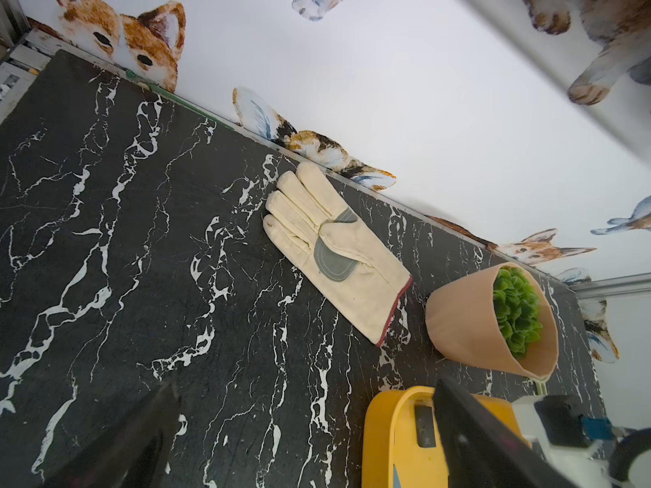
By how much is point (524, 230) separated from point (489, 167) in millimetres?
221

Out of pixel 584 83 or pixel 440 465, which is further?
pixel 440 465

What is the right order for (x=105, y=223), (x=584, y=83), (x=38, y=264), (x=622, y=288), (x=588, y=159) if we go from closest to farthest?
(x=38, y=264), (x=105, y=223), (x=584, y=83), (x=588, y=159), (x=622, y=288)

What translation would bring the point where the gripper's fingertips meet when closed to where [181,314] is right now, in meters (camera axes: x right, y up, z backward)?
(-0.148, -0.021, -0.185)

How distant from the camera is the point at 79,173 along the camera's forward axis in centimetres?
27.0

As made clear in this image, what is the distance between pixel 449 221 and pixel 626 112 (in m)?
0.274

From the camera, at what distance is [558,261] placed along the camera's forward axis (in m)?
0.672

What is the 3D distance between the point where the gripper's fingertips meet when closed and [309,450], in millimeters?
271

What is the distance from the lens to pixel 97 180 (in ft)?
0.906

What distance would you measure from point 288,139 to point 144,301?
29.1 centimetres

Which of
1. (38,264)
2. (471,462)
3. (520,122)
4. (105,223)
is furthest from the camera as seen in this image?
(520,122)

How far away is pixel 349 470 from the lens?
1.064ft

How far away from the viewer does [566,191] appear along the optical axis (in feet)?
1.526

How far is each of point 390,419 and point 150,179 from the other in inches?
14.41

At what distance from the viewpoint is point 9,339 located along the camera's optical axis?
0.213m

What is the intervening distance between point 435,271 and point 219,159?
0.394 meters

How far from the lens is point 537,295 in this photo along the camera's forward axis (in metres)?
0.411

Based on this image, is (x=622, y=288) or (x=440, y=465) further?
(x=622, y=288)

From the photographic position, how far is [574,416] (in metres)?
0.256

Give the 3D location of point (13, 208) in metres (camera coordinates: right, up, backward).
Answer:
(-0.292, 0.031, -0.236)

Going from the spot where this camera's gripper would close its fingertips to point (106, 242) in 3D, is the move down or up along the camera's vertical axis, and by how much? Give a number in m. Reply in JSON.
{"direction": "up", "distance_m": 0.050}

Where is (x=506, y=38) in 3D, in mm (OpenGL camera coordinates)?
(180, 193, -281)

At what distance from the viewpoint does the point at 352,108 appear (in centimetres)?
36.8

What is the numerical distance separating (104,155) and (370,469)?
0.439m

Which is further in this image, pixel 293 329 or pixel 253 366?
pixel 293 329

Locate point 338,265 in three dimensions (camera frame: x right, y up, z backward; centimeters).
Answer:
(1.7, -2.8, -38.9)

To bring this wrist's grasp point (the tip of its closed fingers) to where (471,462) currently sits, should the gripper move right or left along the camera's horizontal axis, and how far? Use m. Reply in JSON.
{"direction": "right", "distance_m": 0.048}
